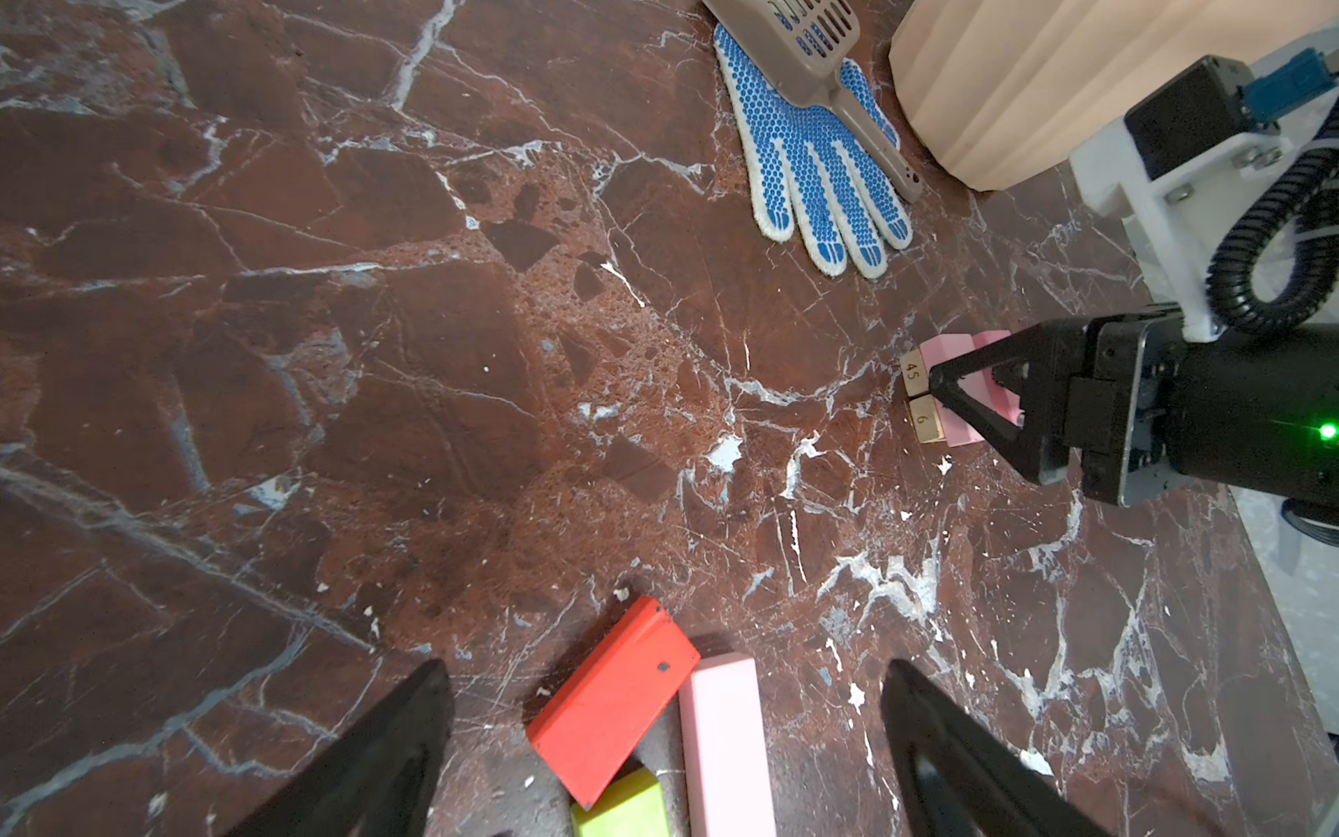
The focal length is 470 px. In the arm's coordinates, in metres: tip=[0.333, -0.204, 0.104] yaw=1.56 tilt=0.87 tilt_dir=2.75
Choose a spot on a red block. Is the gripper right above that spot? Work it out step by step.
Red block: pixel (611, 699)
Spot straight below the gripper: (558, 641)
Gap right in the image ≈ 0.016 m
Gap up in the image ≈ -0.017 m
Image right, in the arm's axes = (cos(yaw), sin(yaw)) = (cos(1.56), sin(1.56)) = (0.011, 1.000)
Image up, in the arm's axes = (-sin(yaw), cos(yaw)) = (-1.000, 0.011)
Move = gap right × image right + gap up × image up = 0.016 × (0.011, 1.000) + (-0.017) × (-1.000, 0.011) = (0.017, 0.016) m
Target = tip + move = (0.333, -0.204) + (0.017, 0.016) = (0.350, -0.188) m
Distance to move = √(0.017² + 0.016²) = 0.023 m
Lined up (within 0.02 m)? 0.023 ≥ 0.02, so no
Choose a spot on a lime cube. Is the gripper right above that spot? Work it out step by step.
Lime cube: pixel (622, 807)
Spot straight below the gripper: (558, 641)
Gap right in the image ≈ 0.022 m
Gap up in the image ≈ -0.048 m
Image right, in the arm's axes = (cos(yaw), sin(yaw)) = (cos(1.56), sin(1.56)) = (0.011, 1.000)
Image up, in the arm's axes = (-sin(yaw), cos(yaw)) = (-1.000, 0.011)
Move = gap right × image right + gap up × image up = 0.022 × (0.011, 1.000) + (-0.048) × (-1.000, 0.011) = (0.048, 0.021) m
Target = tip + move = (0.333, -0.204) + (0.048, 0.021) = (0.381, -0.183) m
Distance to move = √(0.048² + 0.021²) = 0.052 m
Lined up (within 0.02 m)? 0.052 ≥ 0.02, so no
